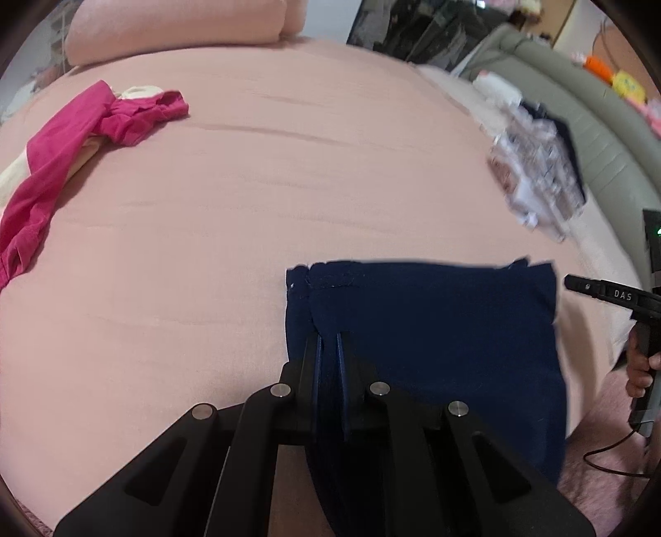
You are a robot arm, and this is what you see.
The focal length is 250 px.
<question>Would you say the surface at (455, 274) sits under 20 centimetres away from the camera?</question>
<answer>yes</answer>
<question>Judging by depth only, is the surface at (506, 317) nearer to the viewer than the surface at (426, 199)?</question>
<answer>yes</answer>
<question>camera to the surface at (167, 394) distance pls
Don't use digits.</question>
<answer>nine centimetres</answer>
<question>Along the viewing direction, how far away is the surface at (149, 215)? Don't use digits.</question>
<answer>fourteen centimetres</answer>
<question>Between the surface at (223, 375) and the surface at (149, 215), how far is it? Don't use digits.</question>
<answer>twelve centimetres</answer>
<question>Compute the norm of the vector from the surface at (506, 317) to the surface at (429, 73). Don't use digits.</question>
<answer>one hundred fourteen centimetres</answer>
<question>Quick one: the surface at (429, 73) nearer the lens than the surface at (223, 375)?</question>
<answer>no</answer>
